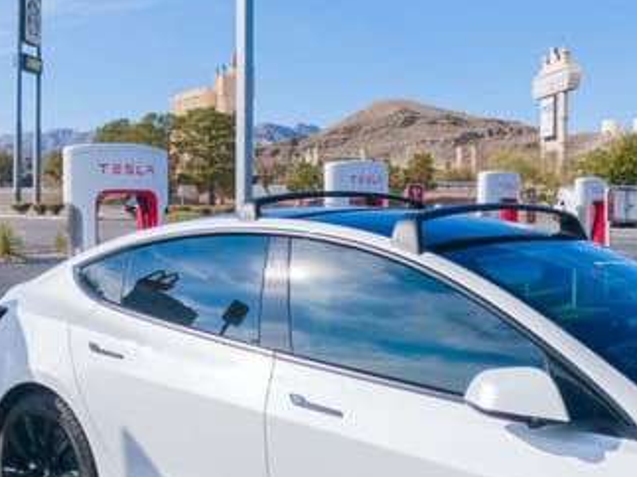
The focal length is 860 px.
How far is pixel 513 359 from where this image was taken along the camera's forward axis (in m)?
2.67

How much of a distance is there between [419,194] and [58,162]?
7041 centimetres

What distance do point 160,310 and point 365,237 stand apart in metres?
0.96

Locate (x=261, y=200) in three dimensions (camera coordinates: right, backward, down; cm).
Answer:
(-25, -373, -17)

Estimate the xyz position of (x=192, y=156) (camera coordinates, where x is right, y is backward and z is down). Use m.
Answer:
(-10.49, -71.05, -6.79)

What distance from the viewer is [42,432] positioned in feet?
12.3

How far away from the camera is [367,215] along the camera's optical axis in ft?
11.4

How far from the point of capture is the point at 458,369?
9.00ft

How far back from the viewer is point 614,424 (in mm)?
2432

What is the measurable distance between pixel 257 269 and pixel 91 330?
32.8 inches

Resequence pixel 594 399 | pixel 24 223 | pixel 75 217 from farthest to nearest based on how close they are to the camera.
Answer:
pixel 24 223
pixel 75 217
pixel 594 399

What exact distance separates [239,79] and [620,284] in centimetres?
550

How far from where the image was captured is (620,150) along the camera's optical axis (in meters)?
62.5

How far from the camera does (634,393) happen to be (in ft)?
8.10

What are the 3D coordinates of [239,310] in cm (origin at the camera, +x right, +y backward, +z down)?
(-30, -329, 27)

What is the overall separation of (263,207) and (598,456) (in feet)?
6.47

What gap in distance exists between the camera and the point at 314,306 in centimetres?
311

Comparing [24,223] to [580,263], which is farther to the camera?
[24,223]

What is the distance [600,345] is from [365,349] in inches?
29.2

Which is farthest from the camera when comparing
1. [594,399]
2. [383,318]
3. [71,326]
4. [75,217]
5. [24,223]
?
[24,223]

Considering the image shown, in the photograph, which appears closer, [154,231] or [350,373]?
[350,373]

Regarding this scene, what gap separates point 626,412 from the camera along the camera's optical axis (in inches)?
95.5
